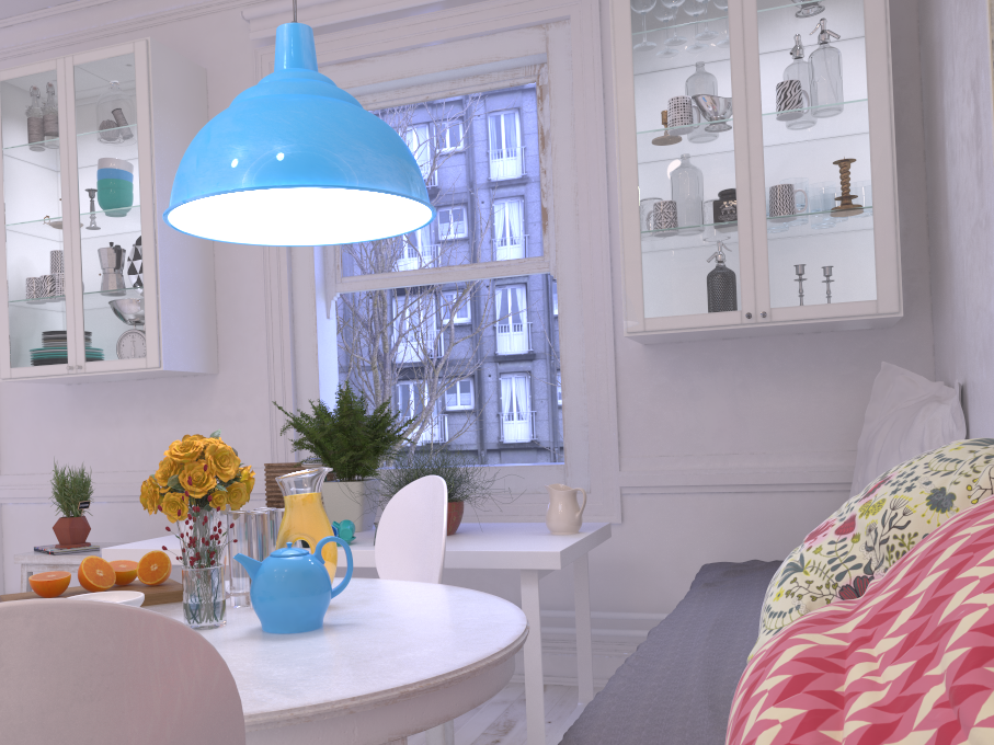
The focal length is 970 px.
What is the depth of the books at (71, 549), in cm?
389.7
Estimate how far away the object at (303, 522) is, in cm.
185.5
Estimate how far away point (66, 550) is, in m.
3.89
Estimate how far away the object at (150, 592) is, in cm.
201.2
